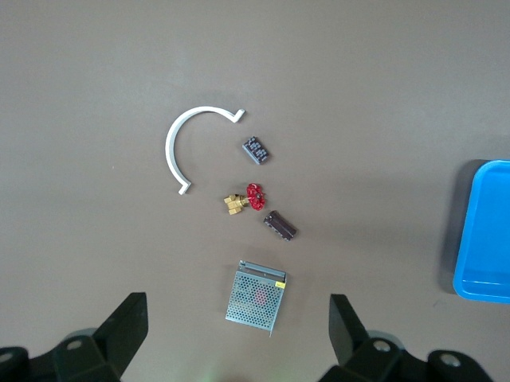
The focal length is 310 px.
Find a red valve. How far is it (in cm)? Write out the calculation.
Location: (253, 190)
Endpoints: (251, 184), (260, 209)
Size in pixels = √((260 − 251)² + (209 − 184)²) = 27 px
Real size ≈ 5.0 cm
Distance from the camera = focal length × real size ÷ size in pixels = 310 × 5.0 ÷ 27 = 57.4 cm
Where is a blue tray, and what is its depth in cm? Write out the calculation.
Location: (482, 270)
Endpoints: (481, 166), (481, 300)
Size in pixels = 300 − 166 = 134 px
Real size ≈ 25.2 cm
Distance from the camera = focal length × real size ÷ size in pixels = 310 × 25.2 ÷ 134 = 58.3 cm
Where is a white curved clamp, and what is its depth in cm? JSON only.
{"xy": [204, 109], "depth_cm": 56.7}
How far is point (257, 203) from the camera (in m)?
0.57
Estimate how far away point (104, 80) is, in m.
0.59
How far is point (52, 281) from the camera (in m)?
0.69
